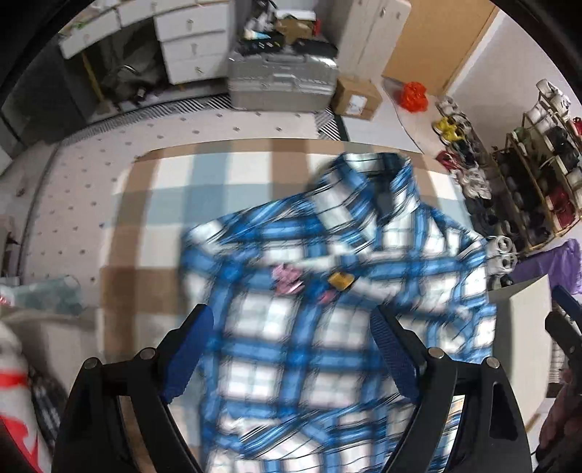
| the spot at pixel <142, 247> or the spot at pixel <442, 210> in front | spot at pixel <142, 247> |
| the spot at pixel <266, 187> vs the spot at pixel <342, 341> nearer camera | spot at pixel <342, 341> |
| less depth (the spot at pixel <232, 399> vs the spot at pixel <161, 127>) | spot at pixel <232, 399> |
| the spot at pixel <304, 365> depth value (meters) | 0.202 |
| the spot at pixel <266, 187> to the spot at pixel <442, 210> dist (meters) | 0.275 |
